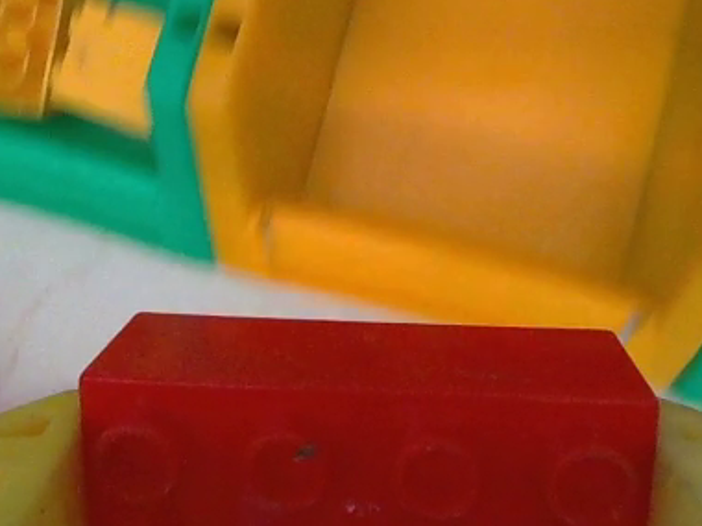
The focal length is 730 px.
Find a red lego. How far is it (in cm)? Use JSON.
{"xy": [287, 469], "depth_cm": 7.6}
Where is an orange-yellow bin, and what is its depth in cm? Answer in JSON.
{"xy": [536, 130], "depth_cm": 21.7}
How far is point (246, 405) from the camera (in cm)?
7.6
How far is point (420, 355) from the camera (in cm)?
8.2
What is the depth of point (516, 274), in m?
0.17
